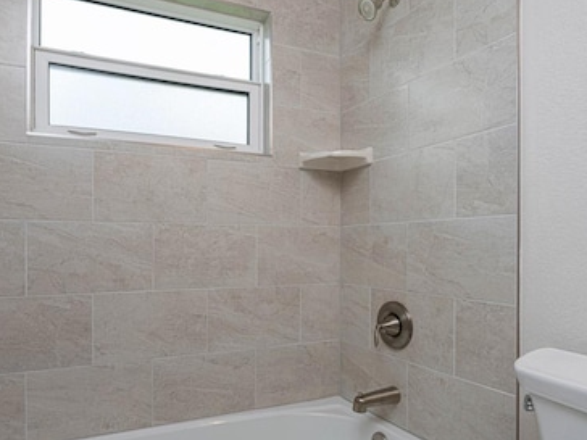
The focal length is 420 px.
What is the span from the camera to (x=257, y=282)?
1696 millimetres

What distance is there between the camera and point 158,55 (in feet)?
5.47

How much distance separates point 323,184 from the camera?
6.12ft

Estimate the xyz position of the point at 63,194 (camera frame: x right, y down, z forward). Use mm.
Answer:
(-790, -86, 1373)

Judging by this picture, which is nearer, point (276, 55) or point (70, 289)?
point (70, 289)

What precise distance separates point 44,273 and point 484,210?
1.41 m

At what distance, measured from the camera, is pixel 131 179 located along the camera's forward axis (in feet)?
4.86

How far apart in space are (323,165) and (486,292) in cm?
82

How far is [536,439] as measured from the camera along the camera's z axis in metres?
1.13

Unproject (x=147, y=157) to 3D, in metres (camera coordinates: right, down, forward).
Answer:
(-0.54, -0.23, 1.51)

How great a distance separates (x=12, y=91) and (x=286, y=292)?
123 centimetres

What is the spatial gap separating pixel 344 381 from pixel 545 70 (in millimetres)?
1346

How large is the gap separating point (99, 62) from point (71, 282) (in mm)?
812

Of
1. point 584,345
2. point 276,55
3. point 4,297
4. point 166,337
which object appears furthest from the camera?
point 276,55

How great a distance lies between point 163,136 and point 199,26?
0.51 m

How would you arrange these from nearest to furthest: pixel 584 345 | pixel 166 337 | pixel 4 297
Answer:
pixel 584 345, pixel 4 297, pixel 166 337

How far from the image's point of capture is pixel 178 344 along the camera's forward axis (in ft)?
5.03

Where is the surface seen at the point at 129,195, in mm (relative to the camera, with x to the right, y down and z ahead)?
(-598, -85, 1474)

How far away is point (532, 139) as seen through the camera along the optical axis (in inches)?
47.1

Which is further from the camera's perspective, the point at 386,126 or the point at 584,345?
the point at 386,126

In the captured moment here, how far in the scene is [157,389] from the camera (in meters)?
1.49

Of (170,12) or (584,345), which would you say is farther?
(170,12)

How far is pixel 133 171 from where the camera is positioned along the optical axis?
1.49 meters
